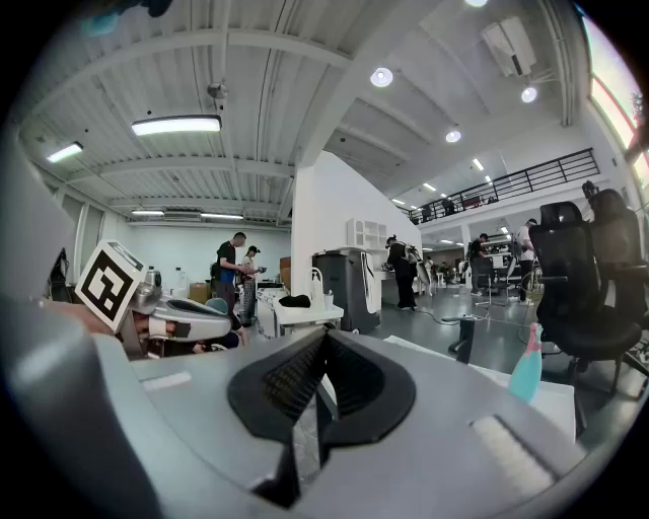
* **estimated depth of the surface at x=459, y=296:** 3178 millimeters
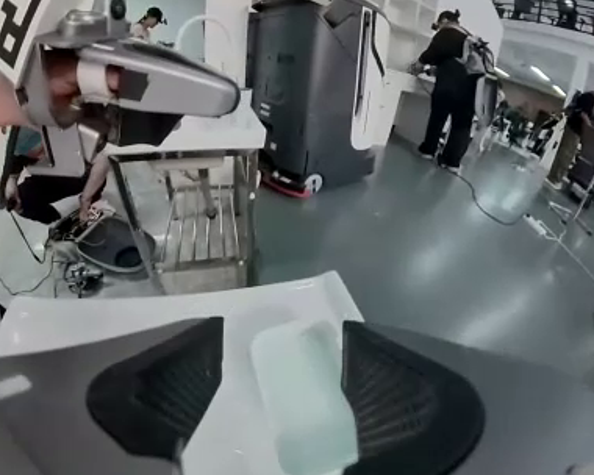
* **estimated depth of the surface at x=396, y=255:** 1059 millimeters
